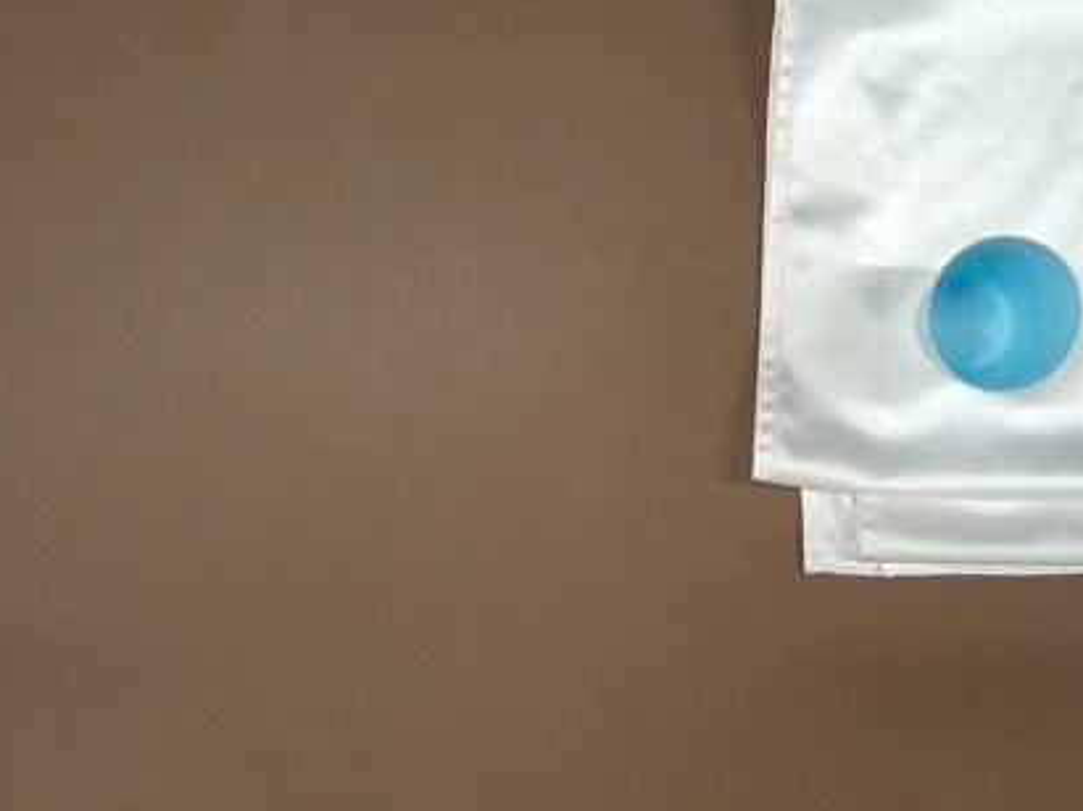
- How far should the jaws open to grab the blue cup located at (1007, 296), in centimetres? Round it.
= 8
- Need depth of the blue cup located at (1007, 296) from the camera. (in centimetres) Round it.
= 53
